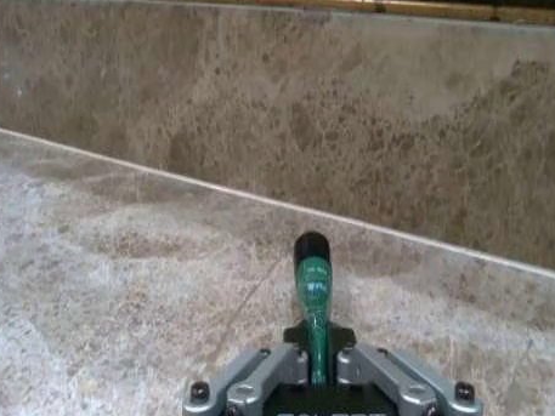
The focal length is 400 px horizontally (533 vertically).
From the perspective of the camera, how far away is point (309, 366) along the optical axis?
0.170 meters

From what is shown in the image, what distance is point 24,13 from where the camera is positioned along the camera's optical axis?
1.346 feet

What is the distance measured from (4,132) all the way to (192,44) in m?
0.306

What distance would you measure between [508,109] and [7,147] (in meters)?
0.505

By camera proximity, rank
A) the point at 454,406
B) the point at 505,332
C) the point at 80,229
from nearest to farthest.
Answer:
the point at 454,406, the point at 505,332, the point at 80,229

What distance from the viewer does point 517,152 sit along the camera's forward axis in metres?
0.248

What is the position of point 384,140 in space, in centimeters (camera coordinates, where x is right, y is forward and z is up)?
(7.9, 28.6, 3.7)

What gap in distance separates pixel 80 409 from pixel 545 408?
0.823 feet

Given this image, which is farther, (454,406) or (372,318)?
(372,318)

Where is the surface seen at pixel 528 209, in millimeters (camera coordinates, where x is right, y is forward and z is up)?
(171, 258, -1)

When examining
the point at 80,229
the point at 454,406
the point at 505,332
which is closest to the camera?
the point at 454,406

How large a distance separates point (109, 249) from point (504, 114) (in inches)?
11.58

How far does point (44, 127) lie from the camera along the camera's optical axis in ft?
1.509

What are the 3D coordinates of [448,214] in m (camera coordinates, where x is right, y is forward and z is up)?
(0.126, 0.283, -0.003)

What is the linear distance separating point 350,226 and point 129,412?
0.187m

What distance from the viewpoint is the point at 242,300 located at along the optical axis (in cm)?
26.9

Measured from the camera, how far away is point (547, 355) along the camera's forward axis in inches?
8.84

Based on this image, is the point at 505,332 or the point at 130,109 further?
the point at 130,109

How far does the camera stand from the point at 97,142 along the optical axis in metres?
0.427

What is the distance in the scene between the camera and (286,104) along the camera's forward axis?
1.025 ft

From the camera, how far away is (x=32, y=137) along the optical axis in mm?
477

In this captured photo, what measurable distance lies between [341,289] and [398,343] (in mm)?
50

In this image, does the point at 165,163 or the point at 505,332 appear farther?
the point at 165,163
